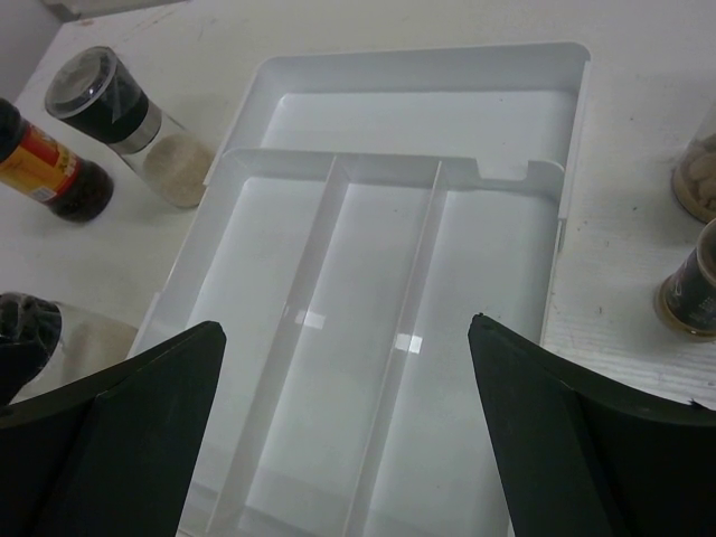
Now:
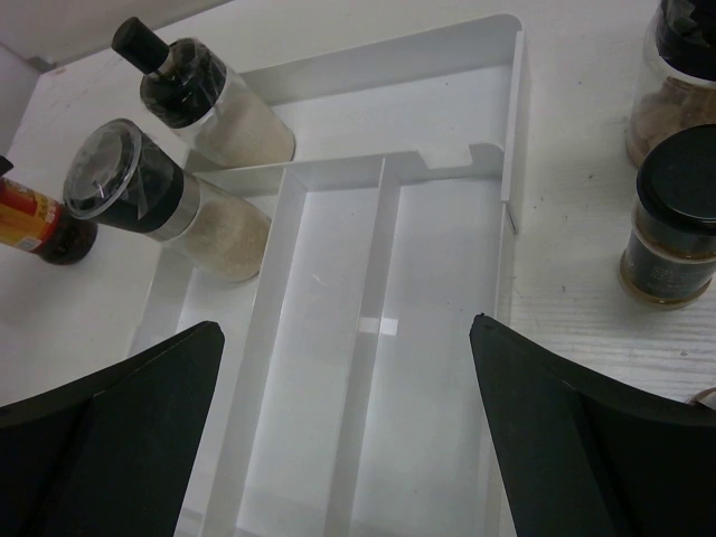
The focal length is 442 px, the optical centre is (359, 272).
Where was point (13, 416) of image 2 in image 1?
on the gripper
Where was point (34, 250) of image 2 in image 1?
[46, 201]
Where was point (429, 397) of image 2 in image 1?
[459, 398]
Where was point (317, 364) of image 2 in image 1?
[346, 353]
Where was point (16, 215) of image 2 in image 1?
[38, 162]
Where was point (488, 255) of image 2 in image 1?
[530, 269]
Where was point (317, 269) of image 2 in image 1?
[353, 260]
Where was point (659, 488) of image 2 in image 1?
on the gripper
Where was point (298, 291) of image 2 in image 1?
[331, 279]
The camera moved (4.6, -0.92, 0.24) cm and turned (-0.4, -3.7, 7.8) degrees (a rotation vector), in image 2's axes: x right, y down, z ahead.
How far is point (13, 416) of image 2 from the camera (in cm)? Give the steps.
Same point in image 1: it moves with the camera, so can't triangulate
Estimated depth ≈ 7.2 cm
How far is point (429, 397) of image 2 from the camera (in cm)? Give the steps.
Same point in image 1: (459, 398)
Lens distortion: small
Corrected for the turn = (459, 398) rotated by (0.4, 3.7, -7.8) degrees = (506, 380)
Parallax in x = 506 − 429 = 77 px
Pixels from centre = 506 − 359 = 147 px
Depth = (focal length × move right − pixels from centre × move ahead) ÷ parallax = (442 × 4.6 − 147 × 0.24) ÷ 77 = (2033.2 − 35.28) ÷ 77 = 1997.92 ÷ 77 = 25.9 cm
